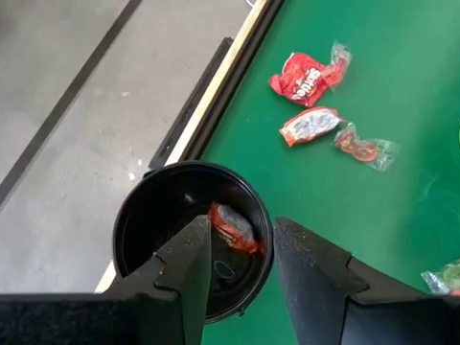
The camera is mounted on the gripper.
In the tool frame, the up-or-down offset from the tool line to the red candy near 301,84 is twenty-eight millimetres up.
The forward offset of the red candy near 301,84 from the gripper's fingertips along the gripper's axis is three hundred forty-two millimetres.
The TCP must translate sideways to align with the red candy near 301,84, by one hundred five millimetres right.
